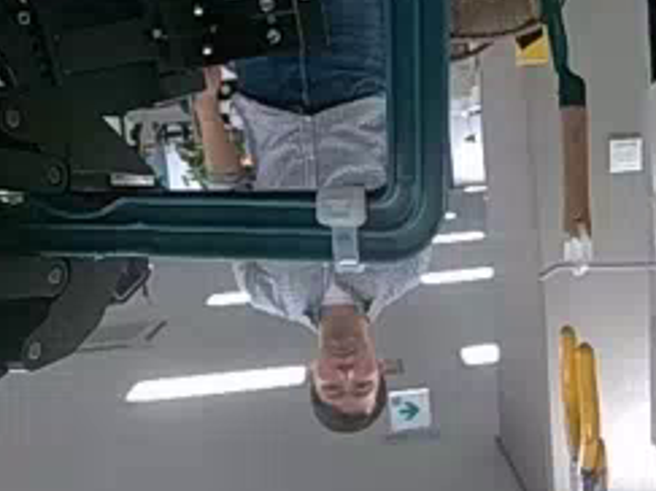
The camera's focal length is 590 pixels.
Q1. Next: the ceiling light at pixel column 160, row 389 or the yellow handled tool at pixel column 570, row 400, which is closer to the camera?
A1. the yellow handled tool

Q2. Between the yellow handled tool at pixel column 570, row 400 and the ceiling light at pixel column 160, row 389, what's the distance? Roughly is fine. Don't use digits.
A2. three hundred forty-two centimetres

